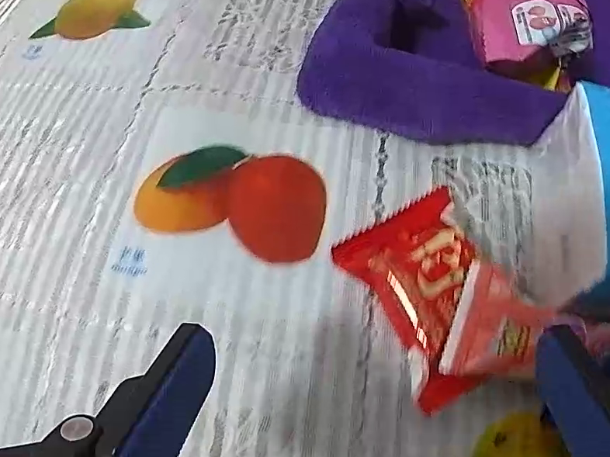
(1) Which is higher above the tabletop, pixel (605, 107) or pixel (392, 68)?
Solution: Pixel (605, 107)
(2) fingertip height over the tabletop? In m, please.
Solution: 0.041 m
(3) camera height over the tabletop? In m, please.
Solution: 0.170 m
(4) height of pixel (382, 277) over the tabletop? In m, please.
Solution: 0.018 m
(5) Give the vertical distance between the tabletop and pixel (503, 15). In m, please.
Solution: 0.056 m
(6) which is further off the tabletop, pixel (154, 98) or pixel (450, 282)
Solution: Pixel (450, 282)
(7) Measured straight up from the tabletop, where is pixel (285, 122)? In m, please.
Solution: 0.000 m
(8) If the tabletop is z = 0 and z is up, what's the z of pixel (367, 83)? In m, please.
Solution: 0.022 m
